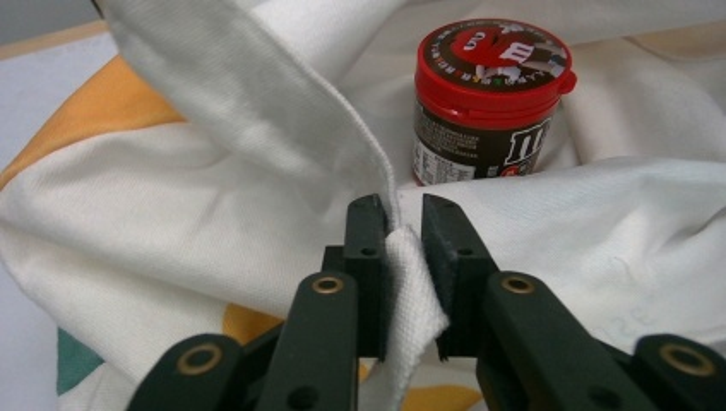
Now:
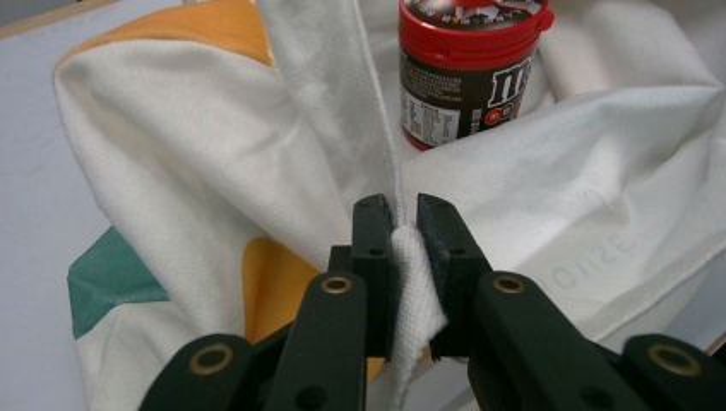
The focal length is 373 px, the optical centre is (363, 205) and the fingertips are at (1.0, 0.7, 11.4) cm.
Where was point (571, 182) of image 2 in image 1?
[596, 246]
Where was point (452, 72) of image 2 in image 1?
[470, 130]
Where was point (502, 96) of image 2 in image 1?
[519, 155]
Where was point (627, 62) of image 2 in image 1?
[660, 131]
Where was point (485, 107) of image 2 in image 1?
[501, 164]
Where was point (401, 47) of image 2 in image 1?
[418, 100]
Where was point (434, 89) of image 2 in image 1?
[449, 144]
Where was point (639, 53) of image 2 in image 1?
[674, 123]
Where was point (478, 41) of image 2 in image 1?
[498, 101]
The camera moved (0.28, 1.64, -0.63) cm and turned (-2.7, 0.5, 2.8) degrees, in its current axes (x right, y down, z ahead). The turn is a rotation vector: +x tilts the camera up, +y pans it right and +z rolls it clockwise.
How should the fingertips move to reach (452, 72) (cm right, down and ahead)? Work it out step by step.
Match in image 1: (470, 130)
Lens distortion: small
Corrected for the turn = (470, 130) rotated by (2.7, -0.5, -2.8) degrees = (463, 107)
Disparity in y = 107 - 72 = 35 px
Pixels from centre = 107 - 205 = -98 px
Depth = (focal length × move down - pixels from centre × move ahead) / disparity = (373 × 1.64 - (-98) × (-0.63)) / 35 = (611.72 - 61.74) / 35 = 549.98 / 35 = 15.7 cm
Right of the camera = (x - centre x) × depth / focal length = (452 - 363) × 15.7 / 373 = 3.7 cm
Down from the camera = (y - centre y) × depth / focal length = (72 - 205) × 15.7 / 373 = -5.6 cm
From the fingertips = (right, down, depth) - fingertips = (3.7, -5.6, 15.7) - (1.0, 0.7, 11.4) = (2.7, -6.3, 4.3) cm
If I closed now, would that point be between the fingertips? no
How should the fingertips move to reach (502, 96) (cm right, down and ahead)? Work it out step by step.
Match in image 1: (519, 155)
Lens distortion: small
Corrected for the turn = (519, 155) rotated by (2.7, -0.5, -2.8) degrees = (513, 130)
Disparity in y = 130 - 96 = 34 px
Pixels from centre = 130 - 205 = -75 px
Depth = (focal length × move down - pixels from centre × move ahead) / disparity = (373 × 1.64 - (-75) × (-0.63)) / 34 = (611.72 - 47.25) / 34 = 564.47 / 34 = 16.6 cm
Right of the camera = (x - centre x) × depth / focal length = (502 - 363) × 16.6 / 373 = 6.2 cm
Down from the camera = (y - centre y) × depth / focal length = (96 - 205) × 16.6 / 373 = -4.9 cm
From the fingertips = (right, down, depth) - fingertips = (6.2, -4.9, 16.6) - (1.0, 0.7, 11.4) = (5.2, -5.6, 5.2) cm
If I closed now, would that point be between the fingertips? no
